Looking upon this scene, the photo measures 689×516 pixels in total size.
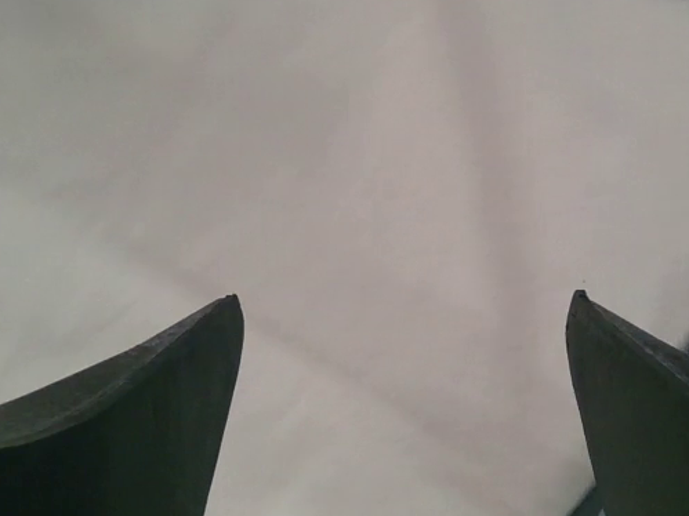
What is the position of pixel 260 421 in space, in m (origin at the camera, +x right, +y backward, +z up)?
(-0.045, -0.336, -0.090)

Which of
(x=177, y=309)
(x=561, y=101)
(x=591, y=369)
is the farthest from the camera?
(x=177, y=309)

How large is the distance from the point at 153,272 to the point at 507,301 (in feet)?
0.605

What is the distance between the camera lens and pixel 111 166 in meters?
0.310

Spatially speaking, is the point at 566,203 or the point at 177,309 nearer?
the point at 566,203

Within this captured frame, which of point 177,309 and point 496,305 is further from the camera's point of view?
point 177,309

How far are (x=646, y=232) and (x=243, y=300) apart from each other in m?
0.211

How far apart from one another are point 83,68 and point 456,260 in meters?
0.205

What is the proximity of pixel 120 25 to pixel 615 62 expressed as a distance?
0.236 m

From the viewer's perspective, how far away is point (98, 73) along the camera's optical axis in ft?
0.982

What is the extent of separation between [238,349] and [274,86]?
0.574 ft

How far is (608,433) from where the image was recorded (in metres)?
0.115

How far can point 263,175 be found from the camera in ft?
0.991

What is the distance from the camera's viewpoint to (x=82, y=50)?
29.7cm

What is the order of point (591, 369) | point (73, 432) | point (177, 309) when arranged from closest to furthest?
point (73, 432) → point (591, 369) → point (177, 309)

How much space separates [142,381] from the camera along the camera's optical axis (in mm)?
97

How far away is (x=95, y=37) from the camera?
295 millimetres

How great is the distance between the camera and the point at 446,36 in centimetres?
27.5

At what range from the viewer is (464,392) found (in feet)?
1.045

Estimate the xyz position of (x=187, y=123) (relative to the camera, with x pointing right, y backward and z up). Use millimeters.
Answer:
(-76, -300, 66)

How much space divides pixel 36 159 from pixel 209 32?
0.109 meters

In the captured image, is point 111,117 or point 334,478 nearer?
point 111,117

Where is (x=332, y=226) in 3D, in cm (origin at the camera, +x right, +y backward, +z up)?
(-0.5, -30.4, 1.6)
